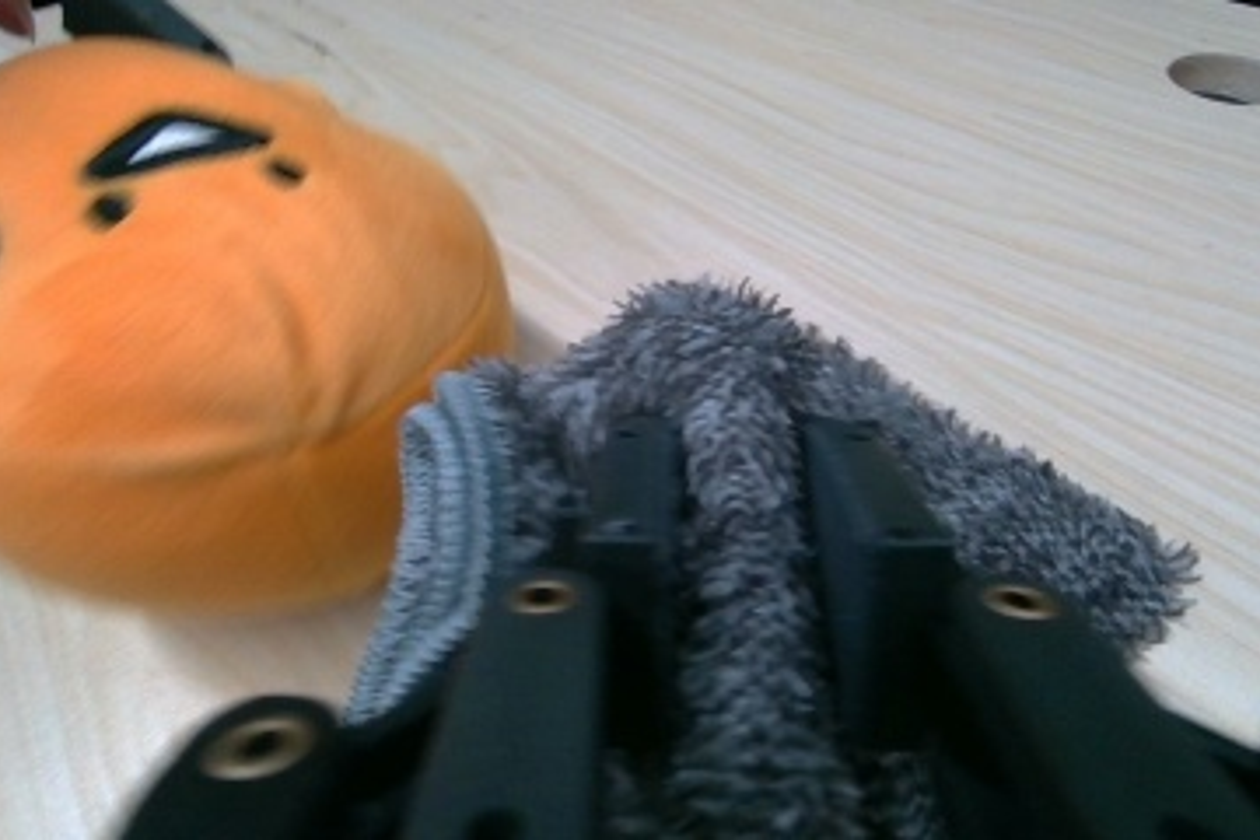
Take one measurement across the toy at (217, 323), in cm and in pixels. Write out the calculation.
Actual size ~ 10.3 cm
Edges: (217, 61), (217, 610)
Size in the image = 610 - 61 = 549 px
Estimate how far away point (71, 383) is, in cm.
11.6
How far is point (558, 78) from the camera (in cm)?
36.5
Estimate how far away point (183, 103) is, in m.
0.134
